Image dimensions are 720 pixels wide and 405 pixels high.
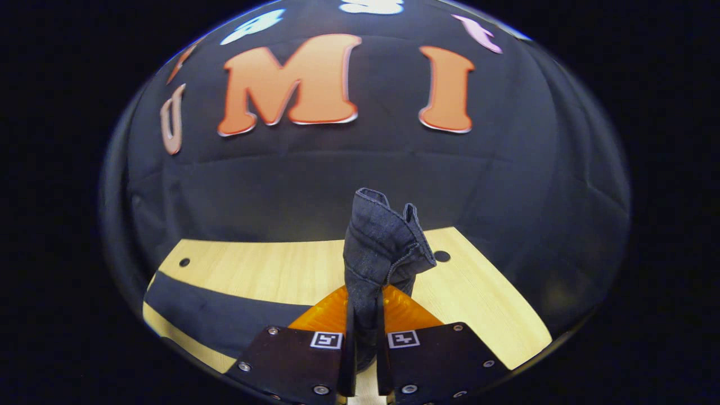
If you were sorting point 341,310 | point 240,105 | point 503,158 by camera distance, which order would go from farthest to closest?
point 503,158 > point 240,105 > point 341,310

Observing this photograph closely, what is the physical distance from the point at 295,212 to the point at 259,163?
0.19 meters

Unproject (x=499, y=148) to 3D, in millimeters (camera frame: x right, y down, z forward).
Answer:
(447, -215, 433)

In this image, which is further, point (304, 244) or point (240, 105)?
point (304, 244)

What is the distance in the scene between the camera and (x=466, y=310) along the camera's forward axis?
0.989ft

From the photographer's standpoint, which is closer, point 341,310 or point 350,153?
point 341,310

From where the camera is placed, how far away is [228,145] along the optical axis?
1.174 feet

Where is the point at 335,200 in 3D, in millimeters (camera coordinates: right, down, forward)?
(-71, -21, 487)

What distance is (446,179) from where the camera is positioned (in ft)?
1.61

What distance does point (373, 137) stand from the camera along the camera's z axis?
0.40 meters

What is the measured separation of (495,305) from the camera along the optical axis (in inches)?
11.61

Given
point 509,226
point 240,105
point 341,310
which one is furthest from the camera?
point 509,226

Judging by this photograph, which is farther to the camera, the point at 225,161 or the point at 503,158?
the point at 503,158

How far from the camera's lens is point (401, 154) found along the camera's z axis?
1.412ft

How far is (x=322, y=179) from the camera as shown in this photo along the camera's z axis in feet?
1.47

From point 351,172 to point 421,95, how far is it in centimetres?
28.6

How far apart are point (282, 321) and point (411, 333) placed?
0.31m

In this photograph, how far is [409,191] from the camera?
499mm

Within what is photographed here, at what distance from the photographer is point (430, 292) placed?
0.37m

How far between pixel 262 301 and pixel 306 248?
9.34 inches

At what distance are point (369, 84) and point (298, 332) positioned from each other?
18.04 inches

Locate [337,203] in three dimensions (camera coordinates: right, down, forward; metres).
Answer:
(-0.066, -0.010, 0.494)

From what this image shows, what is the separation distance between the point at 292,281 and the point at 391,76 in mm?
608
